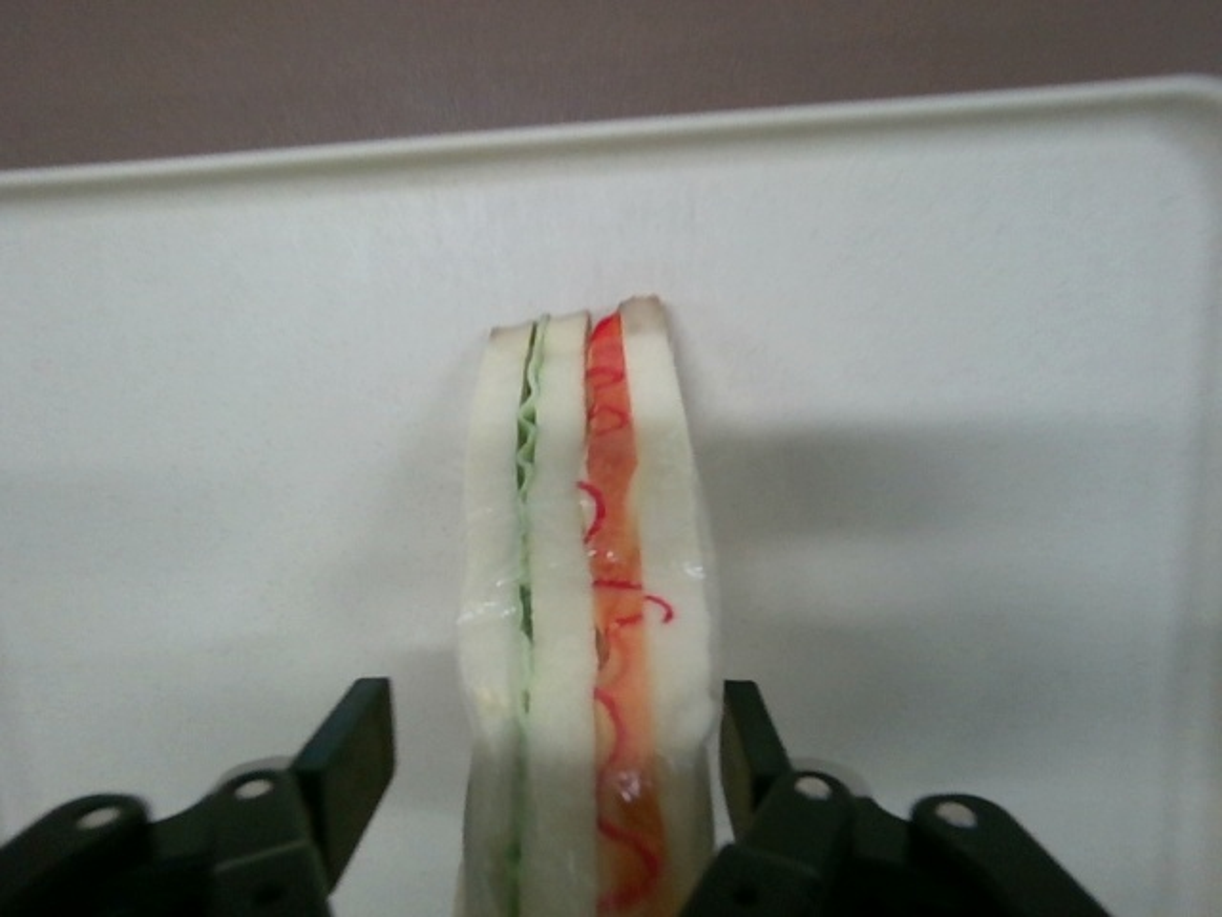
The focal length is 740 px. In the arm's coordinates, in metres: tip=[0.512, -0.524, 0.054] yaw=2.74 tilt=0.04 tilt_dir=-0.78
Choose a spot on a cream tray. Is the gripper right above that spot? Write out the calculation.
Cream tray: at (955, 383)
Where the gripper would land: (561, 705)
Offset right in the image ~ 0.101 m
Offset up in the image ~ 0.068 m
Image right, in the arm's axes = (cos(yaw), sin(yaw)) = (cos(2.74), sin(2.74)) = (-0.920, 0.391)
Image up, in the arm's axes = (-sin(yaw), cos(yaw)) = (-0.391, -0.920)
Move = offset right * image right + offset up * image up = 0.101 * (-0.920, 0.391) + 0.068 * (-0.391, -0.920) = (-0.120, -0.023) m
Goal = tip + move = (0.512, -0.524) + (-0.120, -0.023) = (0.392, -0.547) m
Length of the move = sqrt((-0.120)**2 + (-0.023)**2) = 0.122 m
Lined up (within 0.02 m)? 0.122 >= 0.02, so no
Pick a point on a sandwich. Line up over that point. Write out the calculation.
Sandwich: at (583, 612)
Where the gripper would land: (561, 705)
Offset right in the image ~ 0.007 m
Offset up in the image ~ 0.027 m
Image right, in the arm's axes = (cos(yaw), sin(yaw)) = (cos(2.74), sin(2.74)) = (-0.920, 0.391)
Image up, in the arm's axes = (-sin(yaw), cos(yaw)) = (-0.391, -0.920)
Move = offset right * image right + offset up * image up = 0.007 * (-0.920, 0.391) + 0.027 * (-0.391, -0.920) = (-0.017, -0.022) m
Goal = tip + move = (0.512, -0.524) + (-0.017, -0.022) = (0.495, -0.546) m
Length of the move = sqrt((-0.017)**2 + (-0.022)**2) = 0.028 m
Already lined up (within 0.02 m)? 0.028 >= 0.02, so no
